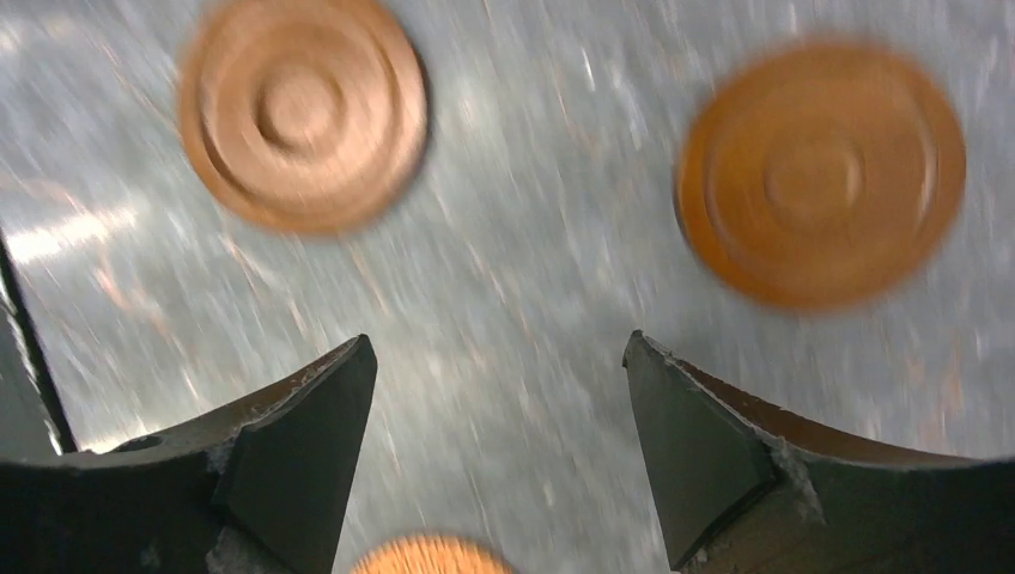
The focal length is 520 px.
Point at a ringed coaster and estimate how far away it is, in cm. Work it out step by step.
Position in the image: (822, 176)
Endpoints: (689, 242), (951, 111)
Size in pixels = sqrt((951 - 689)^2 + (242 - 111)^2) = 293 px
Real size ≈ 10.9 cm
Distance = focal length * real size / size in pixels = 520 * 10.9 / 293 = 19.3 cm
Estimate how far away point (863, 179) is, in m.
0.206
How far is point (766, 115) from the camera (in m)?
0.204
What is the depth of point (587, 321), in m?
0.228
